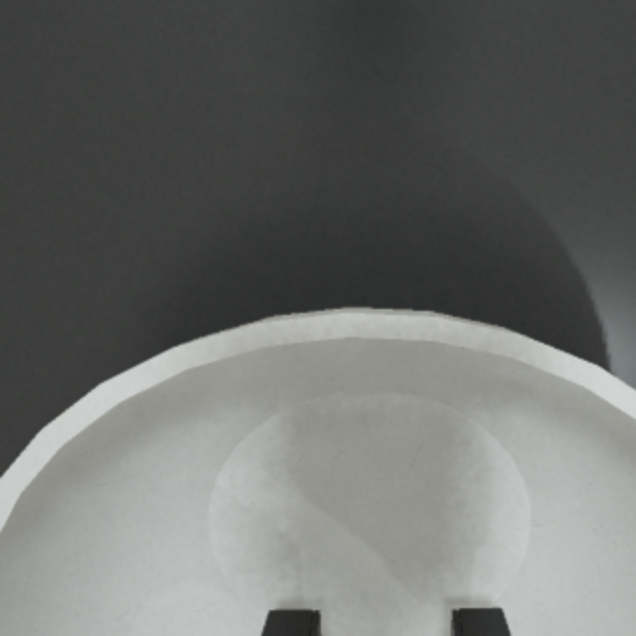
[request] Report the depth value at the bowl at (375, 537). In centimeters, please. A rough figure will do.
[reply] 14 cm from the camera.
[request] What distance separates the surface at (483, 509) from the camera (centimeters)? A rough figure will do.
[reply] Its depth is about 13 cm.
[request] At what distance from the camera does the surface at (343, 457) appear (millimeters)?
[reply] Maybe 133 mm.
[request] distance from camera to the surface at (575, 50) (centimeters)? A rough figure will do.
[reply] Roughly 11 cm from the viewpoint.
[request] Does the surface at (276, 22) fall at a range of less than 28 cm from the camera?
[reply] Yes.
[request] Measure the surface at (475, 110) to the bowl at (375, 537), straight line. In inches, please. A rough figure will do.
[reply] About 3 in apart.
